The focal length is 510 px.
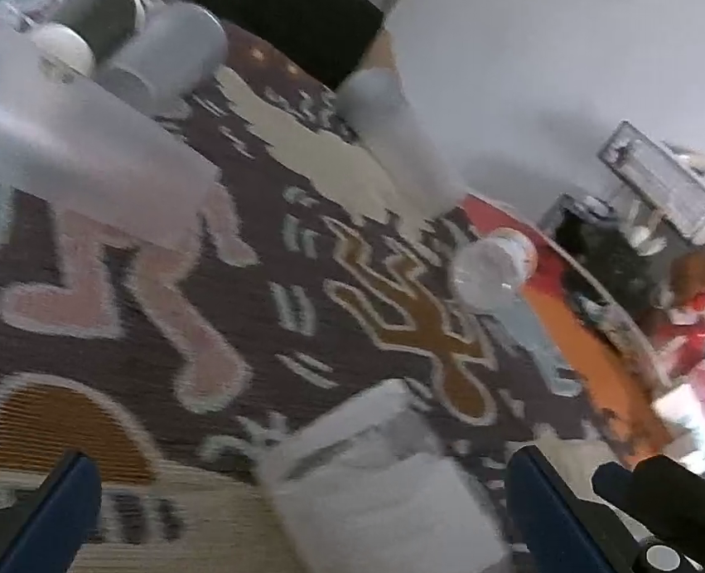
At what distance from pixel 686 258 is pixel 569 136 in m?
0.492

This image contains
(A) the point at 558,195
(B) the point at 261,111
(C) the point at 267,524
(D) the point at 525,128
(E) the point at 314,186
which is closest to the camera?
(C) the point at 267,524

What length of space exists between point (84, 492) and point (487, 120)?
4.656 ft

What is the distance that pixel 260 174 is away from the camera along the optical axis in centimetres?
41.7

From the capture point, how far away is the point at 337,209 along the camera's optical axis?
0.451 m

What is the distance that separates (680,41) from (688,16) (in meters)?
0.077

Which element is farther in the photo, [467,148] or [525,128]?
[467,148]

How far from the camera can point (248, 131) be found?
0.471m

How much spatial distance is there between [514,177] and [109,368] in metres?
1.207

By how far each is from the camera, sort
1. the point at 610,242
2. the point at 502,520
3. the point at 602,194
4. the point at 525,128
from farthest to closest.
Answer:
1. the point at 525,128
2. the point at 602,194
3. the point at 610,242
4. the point at 502,520

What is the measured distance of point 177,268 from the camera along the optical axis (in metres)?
0.272

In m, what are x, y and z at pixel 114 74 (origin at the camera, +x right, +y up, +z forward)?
(-0.161, 0.150, 0.304)

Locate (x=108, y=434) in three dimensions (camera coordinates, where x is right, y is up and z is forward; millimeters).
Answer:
(-94, -58, 176)

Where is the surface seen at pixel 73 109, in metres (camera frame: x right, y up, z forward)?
(-0.135, 0.089, 0.213)

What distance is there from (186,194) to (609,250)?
0.772 meters

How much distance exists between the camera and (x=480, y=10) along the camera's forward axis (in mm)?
1421

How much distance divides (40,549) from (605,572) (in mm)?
100

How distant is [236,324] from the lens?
268mm

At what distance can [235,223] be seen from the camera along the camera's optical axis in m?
0.338

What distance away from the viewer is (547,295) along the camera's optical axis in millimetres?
678

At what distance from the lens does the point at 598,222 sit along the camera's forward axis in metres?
0.857

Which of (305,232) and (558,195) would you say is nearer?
(305,232)

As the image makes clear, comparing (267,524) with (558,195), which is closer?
(267,524)
